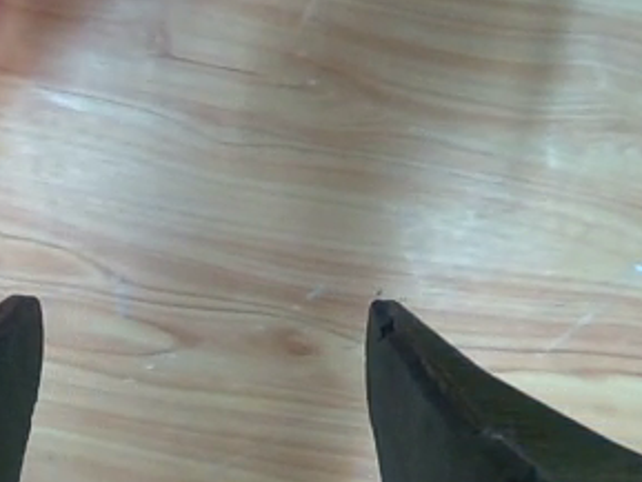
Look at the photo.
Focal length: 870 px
(1) Depth check: which is nearer the camera, the surface at (198,452) or the surface at (85,176)?
Solution: surface at (85,176)
(2) I need to know which of the surface at (518,103) and the surface at (194,465) is farther from the camera.
Solution: surface at (194,465)
(3) Distance from the surface at (389,187) to the surface at (518,103) (centimeters)? Number only.
Solution: 3.3
(4) How far off is the surface at (423,109) from whoever took this picture (centimeters)? Number only.
Solution: 18.8
(5) Between the surface at (85,176) and the surface at (194,465), what's the distance (centimeters)? Number only.
Solution: 9.2
(6) I'd like to know the distance between the surface at (167,221) and the surface at (198,452). (Unit: centimeters) Number only.
Solution: 7.3
(7) Estimate the camera's range to the surface at (167,221). (Unit: centimeters) Number only.
Solution: 20.8
(8) What's the distance from my viewpoint to the surface at (389,187) (centimeters)? Number only.
Solution: 19.8
